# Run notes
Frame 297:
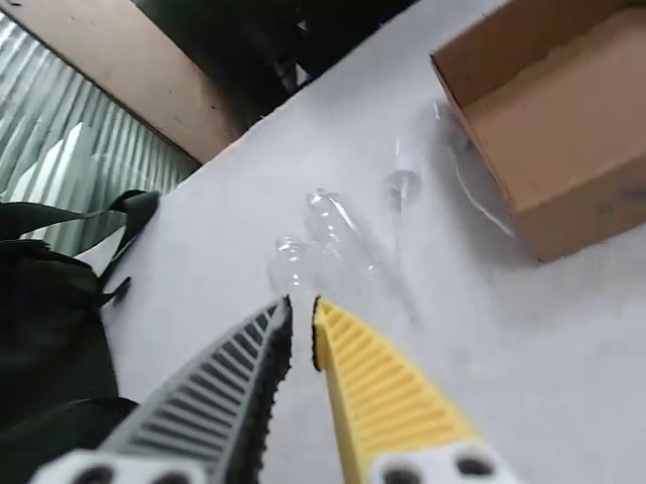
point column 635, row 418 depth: 20 cm
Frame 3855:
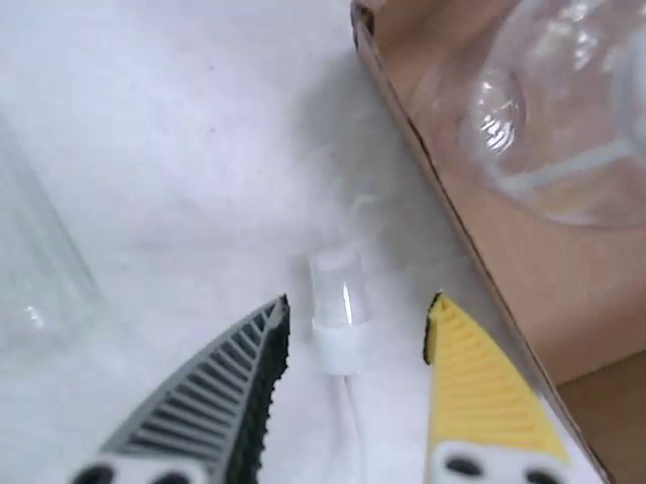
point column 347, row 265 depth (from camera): 16 cm
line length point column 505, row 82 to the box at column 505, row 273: 7 cm
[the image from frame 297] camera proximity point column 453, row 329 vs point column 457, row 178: point column 453, row 329
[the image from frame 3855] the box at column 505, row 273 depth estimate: 17 cm
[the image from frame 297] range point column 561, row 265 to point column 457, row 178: 10 cm
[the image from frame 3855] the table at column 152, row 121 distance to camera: 16 cm
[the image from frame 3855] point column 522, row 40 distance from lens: 15 cm
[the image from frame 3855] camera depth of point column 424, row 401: 18 cm
